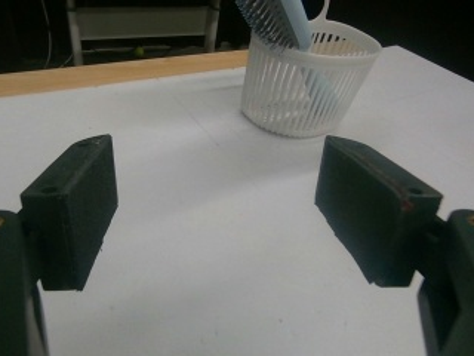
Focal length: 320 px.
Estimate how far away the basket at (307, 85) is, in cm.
33.7
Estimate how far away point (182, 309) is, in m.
0.197
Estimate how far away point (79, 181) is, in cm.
8.1
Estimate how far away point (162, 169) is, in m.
0.289
